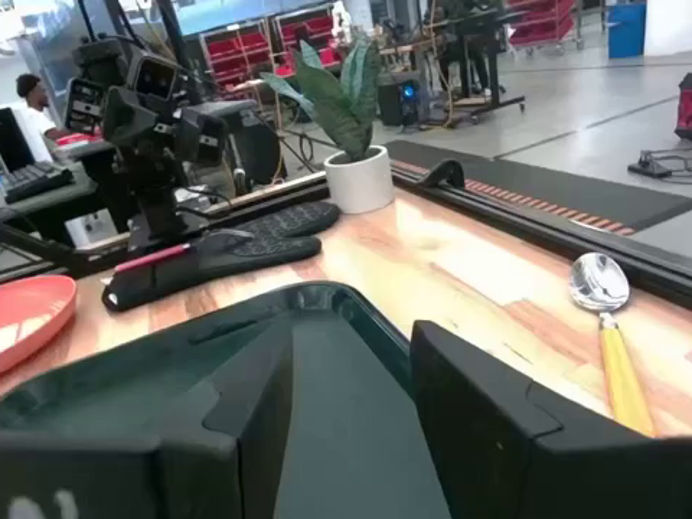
How distant is point (173, 365) from point (335, 319) (inches)? -> 6 in.
If I'm looking through this camera, how far away is point (384, 25) (inches)? -> 219 in.
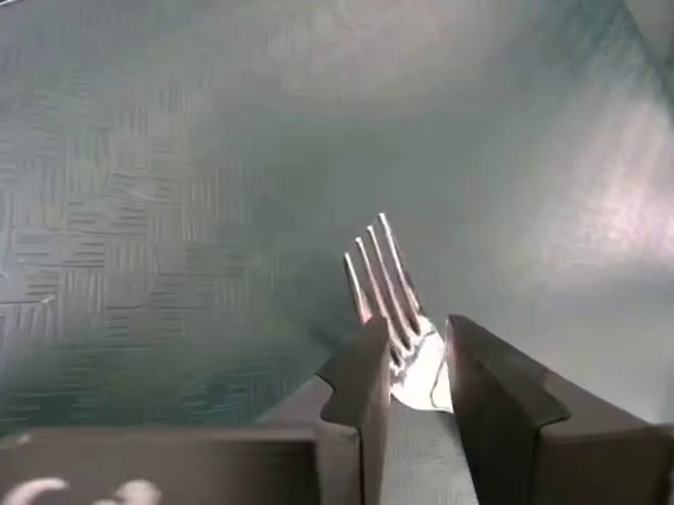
How distant is point (142, 226) from point (343, 312) (inches)? -> 2 in.
If I'm looking through this camera, how far away is point (142, 226) (inches)? -> 4 in.
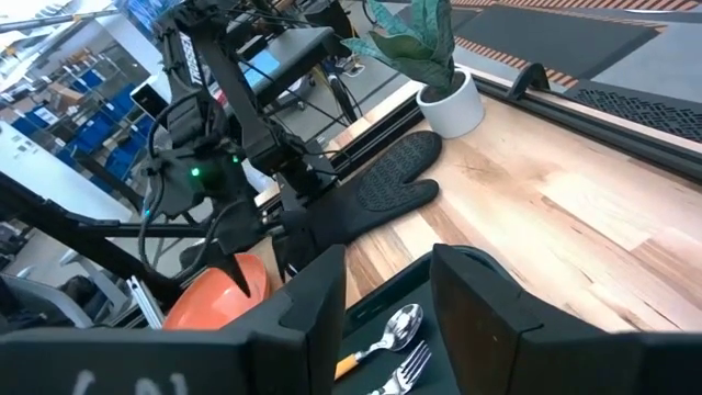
How distant is point (353, 211) from point (224, 134) (inches)? -> 10 in.
If I'm looking through this camera, how far away is point (434, 175) (inches)? -> 23 in.
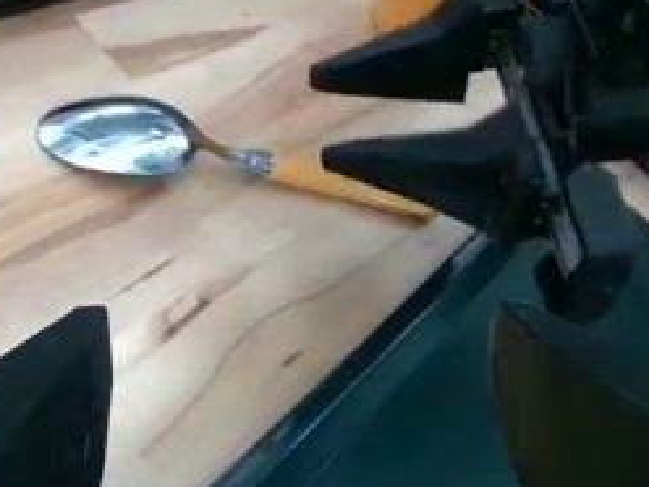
How distant is point (365, 3) from point (338, 394) (inches)? -> 11 in.
If I'm looking through this camera, how far away is point (616, 336) (inches)? -> 17 in.
